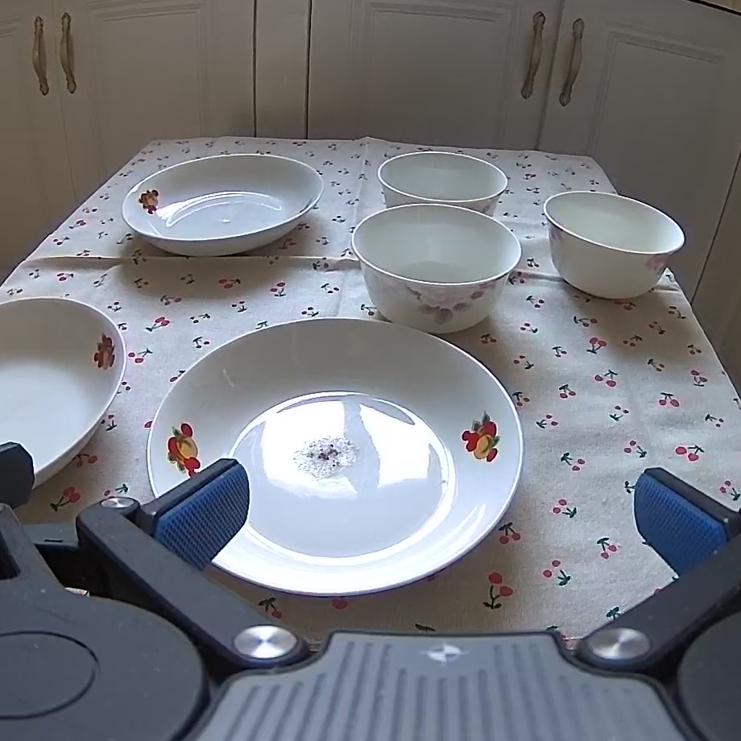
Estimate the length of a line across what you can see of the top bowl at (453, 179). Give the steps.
Real size ≈ 11.1 cm
Opposite edges: (379, 176), (507, 186)
Size in the image = √((507 - 379)² + (186 - 176)²) = 128 px
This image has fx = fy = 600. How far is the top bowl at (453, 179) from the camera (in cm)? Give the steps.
Distance from the camera = focal length × real size / size in the image = 600 × 11.1 / 128 = 52.0 cm
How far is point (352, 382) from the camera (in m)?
0.34
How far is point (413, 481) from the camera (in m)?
0.30
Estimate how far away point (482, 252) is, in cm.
43.0
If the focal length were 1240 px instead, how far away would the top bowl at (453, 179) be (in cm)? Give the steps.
Distance from the camera = focal length × real size / size in the image = 1240 × 11.1 / 128 = 107.5 cm
